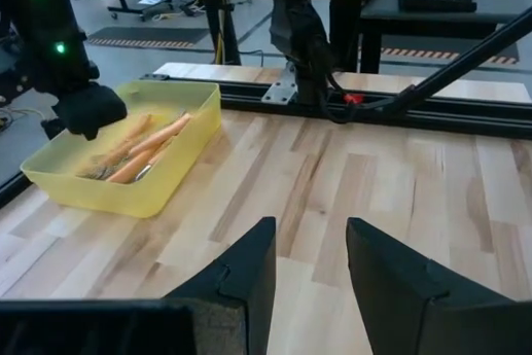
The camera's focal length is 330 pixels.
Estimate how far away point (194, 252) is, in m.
0.382
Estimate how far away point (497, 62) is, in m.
2.556
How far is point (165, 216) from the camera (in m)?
0.428
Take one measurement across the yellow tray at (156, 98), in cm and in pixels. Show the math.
Actual span ≈ 28.4 cm
Edges: (67, 205), (217, 87)
Apparent span = √((217 − 67)² + (205 − 87)²) = 191 px
